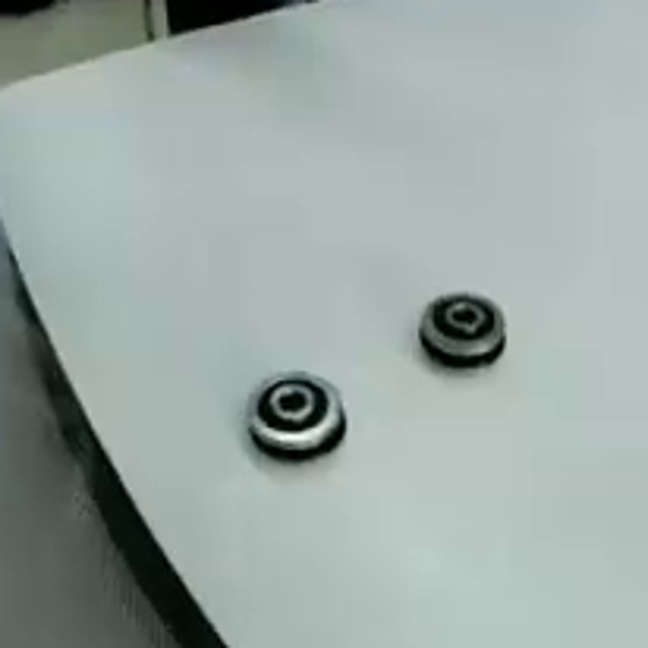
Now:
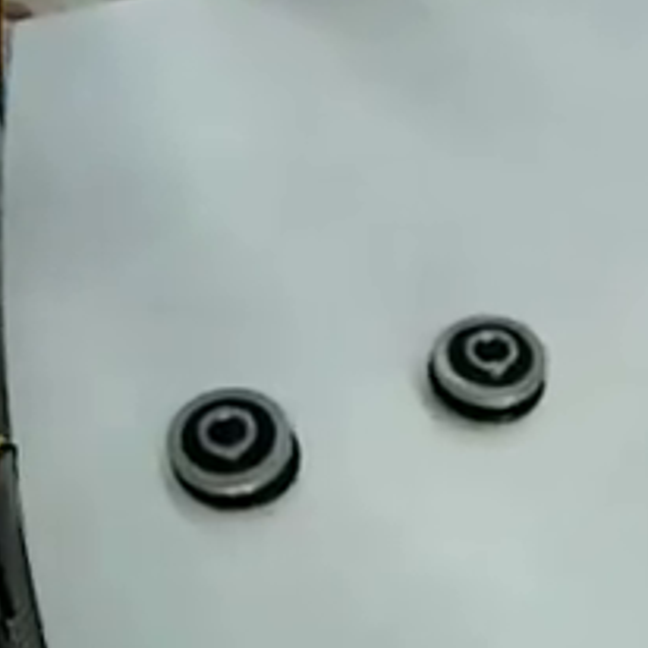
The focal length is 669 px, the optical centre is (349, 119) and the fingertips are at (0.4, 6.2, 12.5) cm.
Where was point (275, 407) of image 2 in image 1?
[324, 382]
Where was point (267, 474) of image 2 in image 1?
[326, 430]
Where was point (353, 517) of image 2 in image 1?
[393, 458]
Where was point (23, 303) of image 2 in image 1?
[65, 332]
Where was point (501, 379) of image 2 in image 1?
[474, 334]
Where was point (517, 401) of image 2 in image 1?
[488, 349]
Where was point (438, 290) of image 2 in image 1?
[409, 279]
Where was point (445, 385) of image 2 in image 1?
[433, 343]
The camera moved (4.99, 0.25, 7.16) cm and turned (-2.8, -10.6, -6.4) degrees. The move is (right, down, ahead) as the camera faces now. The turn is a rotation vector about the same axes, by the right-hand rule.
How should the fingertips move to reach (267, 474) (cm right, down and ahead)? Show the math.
Same point in image 1: (326, 430)
Lens distortion: noticeable, but triangulation still works here
Without the rotation = (326, 430) rotated by (2.8, 10.6, 6.4) degrees = (417, 395)
Parallax in x = 417 - 267 = 150 px
Pixels from centre = 417 - 349 = 68 px
Depth = (focal length * move right - pixels from centre * move ahead) / parallax = (669 * 4.99 - 68 * 7.16) / 150 = (3338.31 - 486.88) / 150 = 2851.43 / 150 = 19.0 cm
Right of the camera: about -2.6 cm
Down from the camera: about 11.3 cm
From the fingertips = (right, down, depth) - fingertips = (-2.6, 11.3, 19.0) - (0.4, 6.2, 12.5) = (-3.0, 5.1, 6.5) cm
Is that point where the fingertips would close? no
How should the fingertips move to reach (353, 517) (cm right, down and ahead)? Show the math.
Same point in image 1: (393, 458)
Lens distortion: noticeable, but triangulation still works here
Without the rotation = (393, 458) rotated by (2.8, 10.6, 6.4) degrees = (481, 435)
Parallax in x = 481 - 353 = 128 px
Pixels from centre = 481 - 349 = 132 px
Depth = (focal length * move right - pixels from centre * move ahead) / parallax = (669 * 4.99 - 132 * 7.16) / 128 = (3338.31 - 945.12) / 128 = 2393.19 / 128 = 18.7 cm
Right of the camera: about 0.1 cm
Down from the camera: about 12.7 cm
From the fingertips = (right, down, depth) - fingertips = (0.1, 12.7, 18.7) - (0.4, 6.2, 12.5) = (-0.3, 6.5, 6.2) cm
Is that point where the fingertips would close? no
